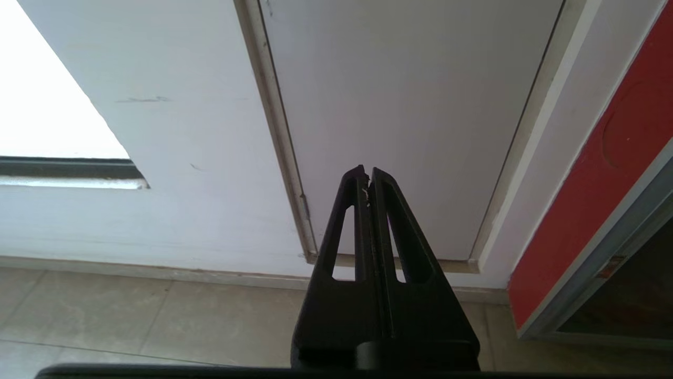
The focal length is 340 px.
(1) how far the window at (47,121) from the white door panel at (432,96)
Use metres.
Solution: Around 1.009 meters.
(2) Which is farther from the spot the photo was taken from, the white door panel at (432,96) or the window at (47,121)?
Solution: The window, it's more distant.
